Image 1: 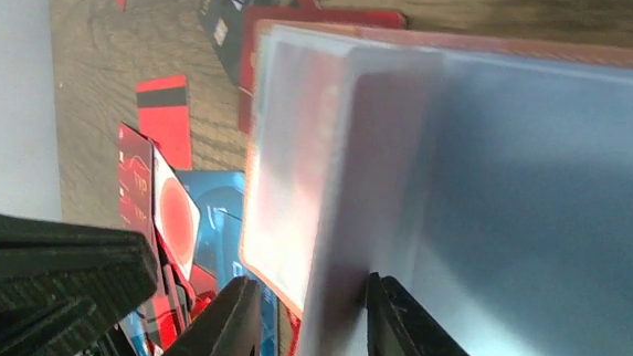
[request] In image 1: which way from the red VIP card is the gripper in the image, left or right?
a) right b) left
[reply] a
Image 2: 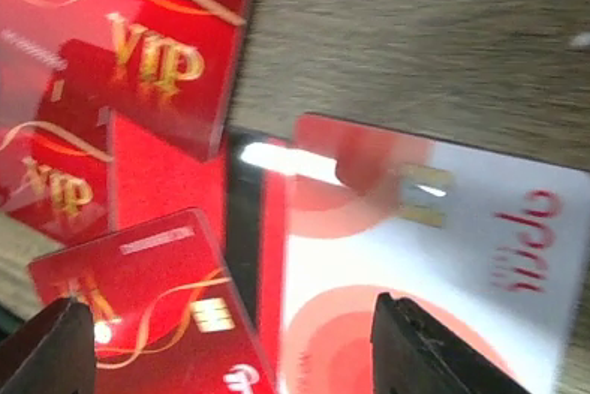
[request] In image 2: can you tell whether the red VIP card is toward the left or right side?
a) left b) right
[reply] a
